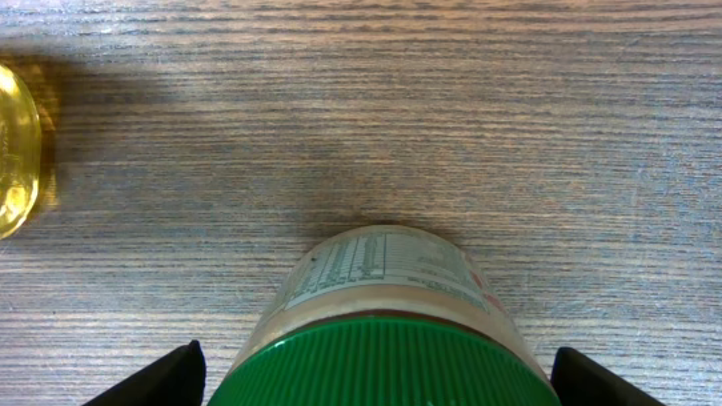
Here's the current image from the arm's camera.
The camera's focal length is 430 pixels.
Tell me the distance from the viewpoint to pixel (129, 400). 6.9 cm
how far is it pixel (434, 108) to pixel (544, 316) 7.2 cm
Tell me the distance between the camera and pixel (446, 329). 7.1 cm
Tell me the distance from the viewpoint to pixel (544, 316). 13.0 cm
Can you tell how far pixel (434, 108) is from the camera? 12.0 cm
How far does the camera sit from pixel (417, 117)? 12.1 cm
Does pixel (394, 21) fall at a range of less than 7.6 cm from the camera? No
